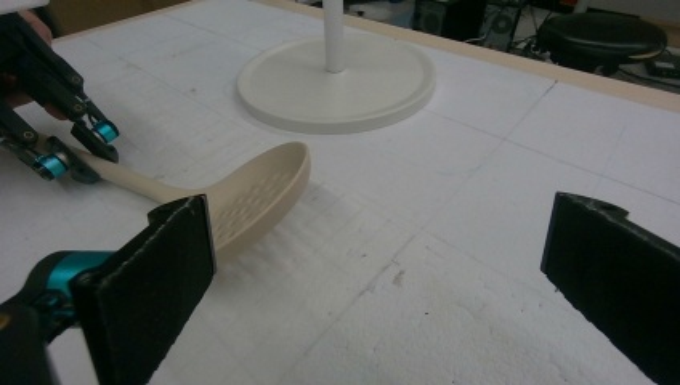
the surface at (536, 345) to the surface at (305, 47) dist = 37.9 cm
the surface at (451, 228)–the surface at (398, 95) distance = 15.2 cm
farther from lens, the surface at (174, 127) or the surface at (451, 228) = The surface at (174, 127)
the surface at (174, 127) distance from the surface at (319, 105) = 13.7 cm
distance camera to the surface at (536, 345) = 16.4 cm
